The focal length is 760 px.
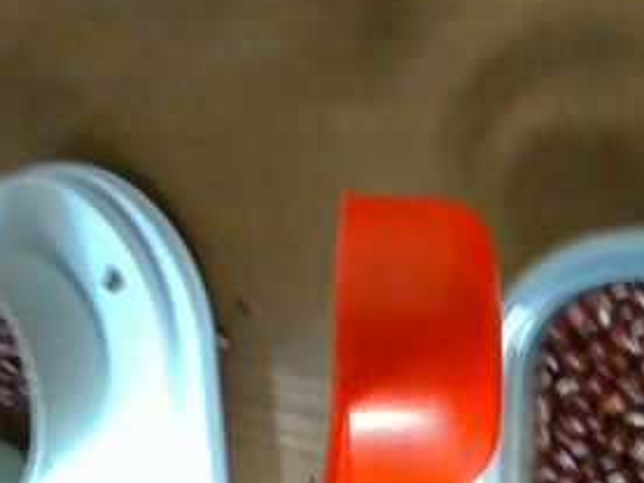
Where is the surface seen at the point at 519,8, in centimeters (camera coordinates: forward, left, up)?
(25.3, -6.6, 7.8)

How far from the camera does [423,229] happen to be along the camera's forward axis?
0.130m

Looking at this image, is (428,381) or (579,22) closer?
(428,381)

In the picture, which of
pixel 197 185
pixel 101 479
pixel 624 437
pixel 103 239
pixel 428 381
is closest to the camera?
pixel 428 381

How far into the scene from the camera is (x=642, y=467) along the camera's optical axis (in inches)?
7.81

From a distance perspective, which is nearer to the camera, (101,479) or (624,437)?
(624,437)

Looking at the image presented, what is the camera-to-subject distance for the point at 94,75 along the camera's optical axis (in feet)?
1.170

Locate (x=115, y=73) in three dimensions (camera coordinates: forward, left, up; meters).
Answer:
(0.350, 0.093, 0.076)

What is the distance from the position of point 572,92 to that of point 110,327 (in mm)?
202

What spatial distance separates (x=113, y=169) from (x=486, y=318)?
0.270m

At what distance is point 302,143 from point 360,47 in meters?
0.044

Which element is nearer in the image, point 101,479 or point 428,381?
point 428,381

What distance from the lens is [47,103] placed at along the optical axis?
1.233ft

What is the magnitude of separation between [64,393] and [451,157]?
0.171m

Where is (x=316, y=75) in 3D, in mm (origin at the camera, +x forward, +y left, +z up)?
(296, 2, 64)

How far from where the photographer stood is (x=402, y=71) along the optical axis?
0.278 m

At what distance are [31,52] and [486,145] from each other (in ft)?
0.773

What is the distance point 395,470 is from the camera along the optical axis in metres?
0.122

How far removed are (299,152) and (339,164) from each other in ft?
0.061

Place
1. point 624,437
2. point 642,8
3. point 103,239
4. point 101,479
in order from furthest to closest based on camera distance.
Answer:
1. point 101,479
2. point 103,239
3. point 642,8
4. point 624,437

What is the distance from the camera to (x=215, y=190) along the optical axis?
32.9cm

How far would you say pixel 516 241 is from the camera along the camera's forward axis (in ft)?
0.863

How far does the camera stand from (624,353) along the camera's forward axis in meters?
0.197
